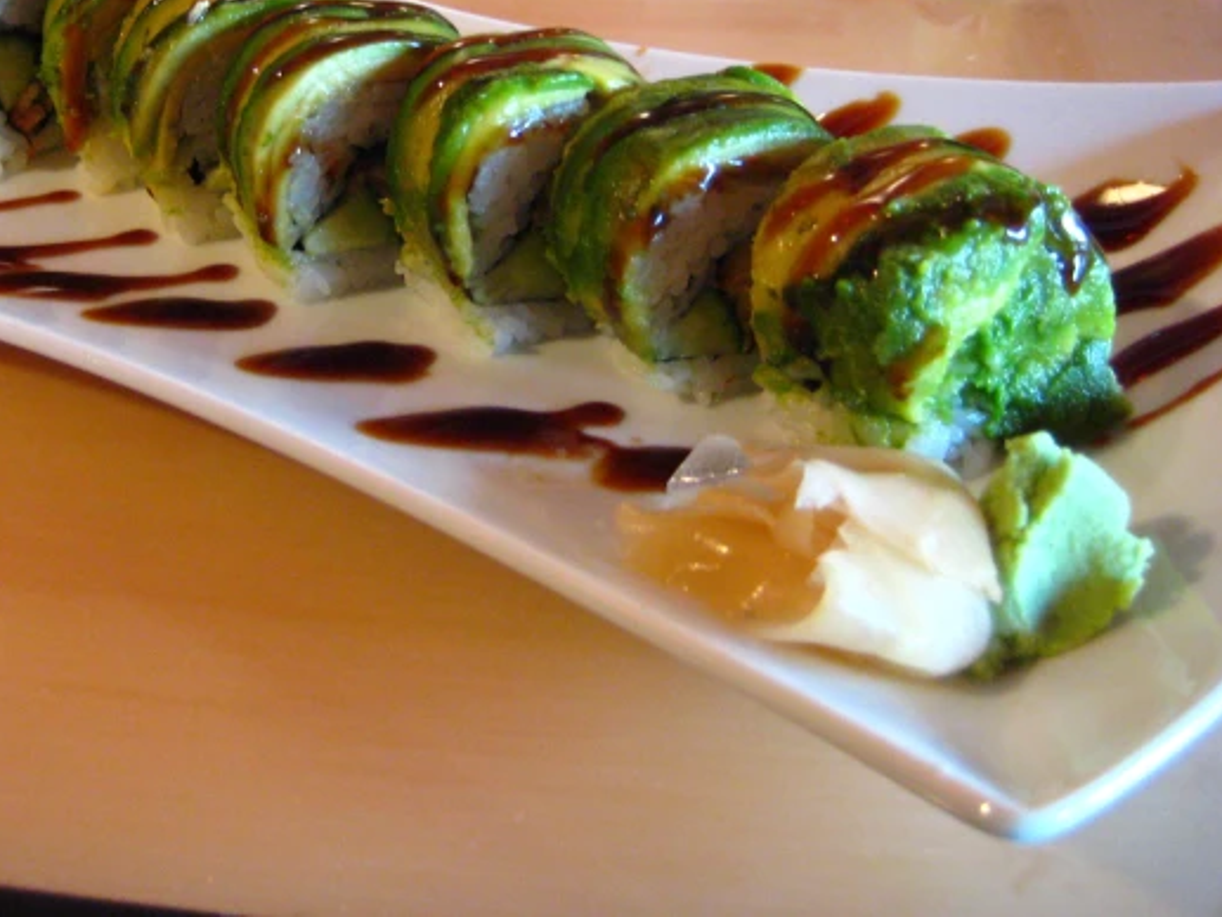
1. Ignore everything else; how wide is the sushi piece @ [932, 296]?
Width-wise, the sushi piece @ [932, 296] comes in at 1.7 inches.
